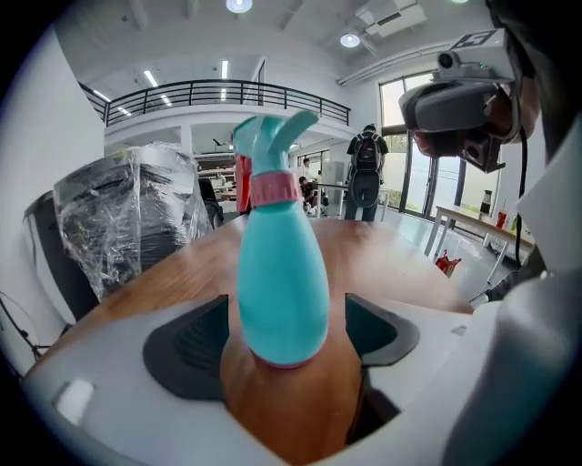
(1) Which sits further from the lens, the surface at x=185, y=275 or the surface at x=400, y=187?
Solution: surface at x=400, y=187
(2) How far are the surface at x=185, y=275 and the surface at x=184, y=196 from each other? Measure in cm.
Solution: 35
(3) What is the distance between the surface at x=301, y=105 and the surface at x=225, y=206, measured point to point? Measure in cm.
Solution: 366
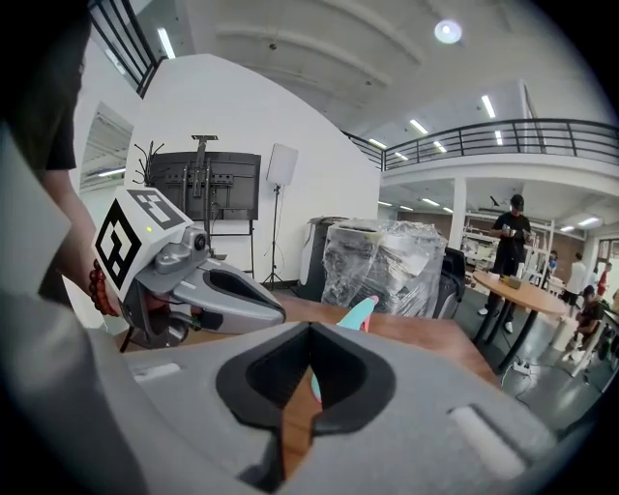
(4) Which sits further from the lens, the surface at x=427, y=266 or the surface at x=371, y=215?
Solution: surface at x=371, y=215
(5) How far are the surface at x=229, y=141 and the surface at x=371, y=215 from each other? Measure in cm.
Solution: 233
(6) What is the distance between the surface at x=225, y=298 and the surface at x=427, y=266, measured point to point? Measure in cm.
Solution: 75
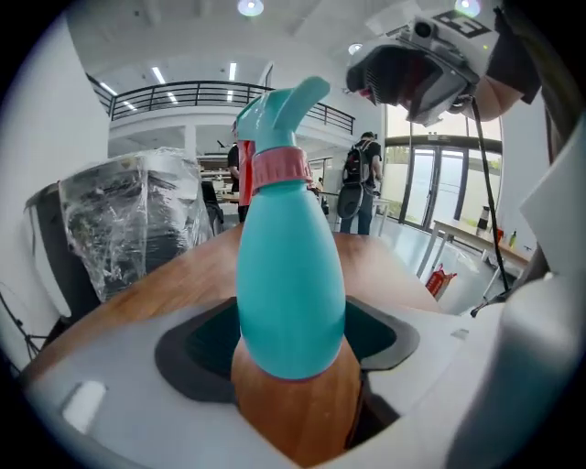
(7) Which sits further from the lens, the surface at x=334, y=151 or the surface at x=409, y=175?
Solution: surface at x=334, y=151
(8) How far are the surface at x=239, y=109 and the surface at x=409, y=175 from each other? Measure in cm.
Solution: 484
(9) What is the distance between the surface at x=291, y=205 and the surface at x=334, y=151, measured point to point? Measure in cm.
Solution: 578
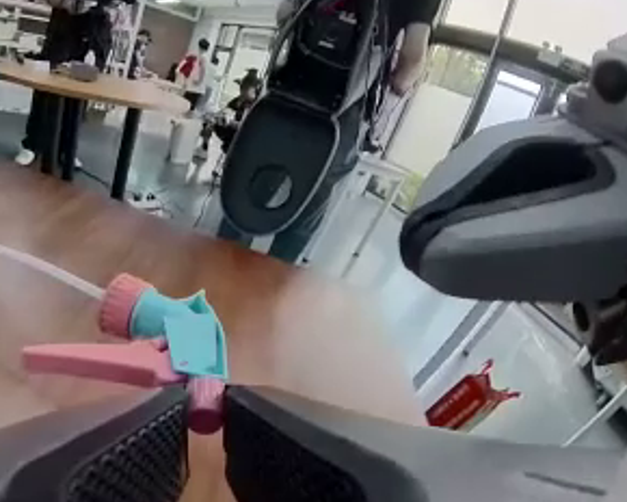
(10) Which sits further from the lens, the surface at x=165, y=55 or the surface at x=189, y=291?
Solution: surface at x=165, y=55
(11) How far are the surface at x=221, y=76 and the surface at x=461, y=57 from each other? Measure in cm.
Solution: 326
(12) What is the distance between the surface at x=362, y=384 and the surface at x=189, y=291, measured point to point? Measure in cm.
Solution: 19
